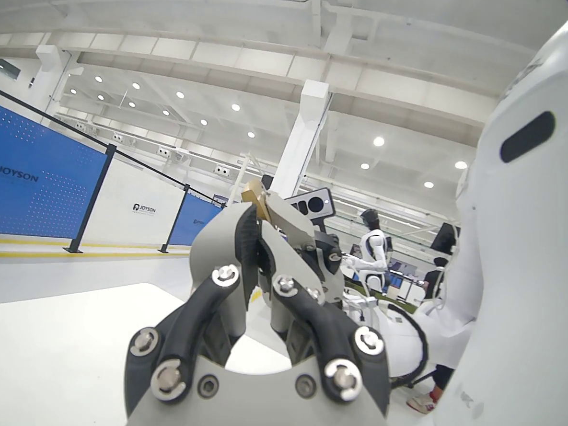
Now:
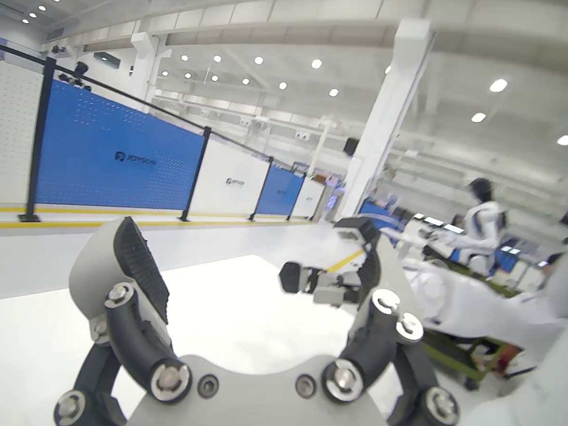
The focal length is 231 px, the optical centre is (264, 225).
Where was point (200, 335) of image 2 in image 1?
[29, 389]
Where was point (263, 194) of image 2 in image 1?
[177, 224]
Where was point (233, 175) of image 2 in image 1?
[142, 201]
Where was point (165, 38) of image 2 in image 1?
[77, 55]
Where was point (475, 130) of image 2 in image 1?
[363, 175]
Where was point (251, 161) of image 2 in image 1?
[164, 187]
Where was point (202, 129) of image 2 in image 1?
[106, 146]
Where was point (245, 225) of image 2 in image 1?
[155, 257]
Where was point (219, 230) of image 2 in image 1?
[120, 263]
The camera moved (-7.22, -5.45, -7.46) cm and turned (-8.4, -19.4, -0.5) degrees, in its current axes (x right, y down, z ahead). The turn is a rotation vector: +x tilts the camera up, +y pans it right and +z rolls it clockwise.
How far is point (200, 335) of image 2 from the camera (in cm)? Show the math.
Same point in image 1: (29, 389)
Lens distortion: too large to triangulate
Estimated depth ≈ 46.2 cm
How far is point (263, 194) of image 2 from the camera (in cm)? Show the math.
Same point in image 1: (177, 224)
Lens distortion: small
Corrected for the turn = (177, 224) rotated by (8.4, 19.4, 0.5) degrees = (259, 190)
Parallax in x = 259 − 263 = -4 px, too small to triangulate
Estimated depth ≈ 399.2 cm
